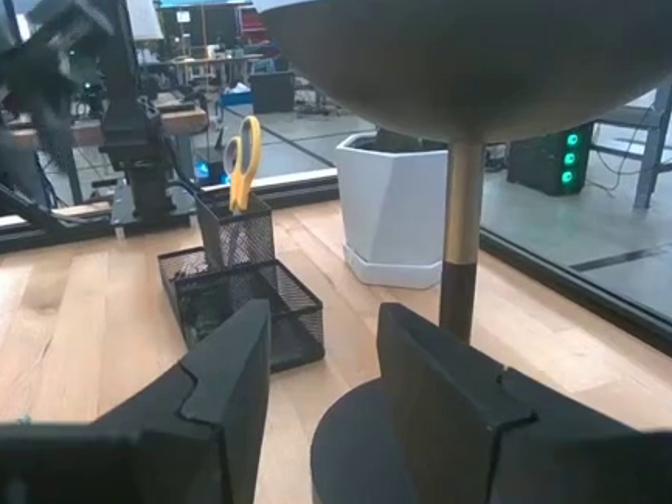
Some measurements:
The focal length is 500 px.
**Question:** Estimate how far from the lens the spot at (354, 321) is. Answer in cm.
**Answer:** 48.7 cm

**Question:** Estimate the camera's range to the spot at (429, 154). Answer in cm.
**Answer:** 48.5 cm

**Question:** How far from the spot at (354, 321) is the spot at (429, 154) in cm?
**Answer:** 17.4 cm

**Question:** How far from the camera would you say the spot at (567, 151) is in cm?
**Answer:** 336.5 cm

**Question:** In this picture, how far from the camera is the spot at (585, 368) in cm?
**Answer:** 41.9 cm

